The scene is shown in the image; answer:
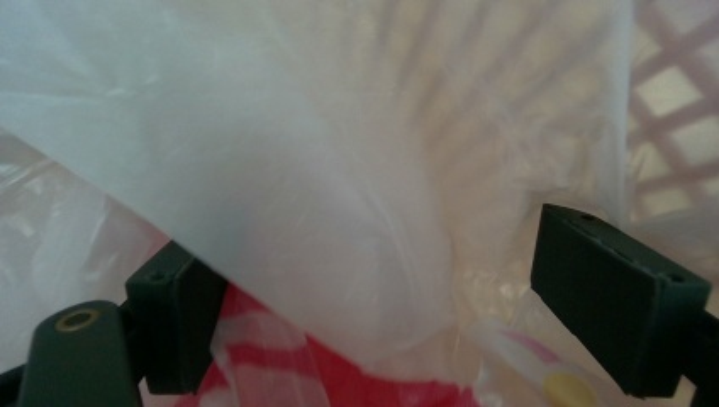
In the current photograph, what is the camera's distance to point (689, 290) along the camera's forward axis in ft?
0.21

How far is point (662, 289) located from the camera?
66mm

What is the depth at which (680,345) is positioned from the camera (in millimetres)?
68

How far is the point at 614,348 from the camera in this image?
0.08 meters

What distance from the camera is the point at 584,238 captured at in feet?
0.28

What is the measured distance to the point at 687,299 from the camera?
66 mm

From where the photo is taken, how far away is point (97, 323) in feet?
0.21
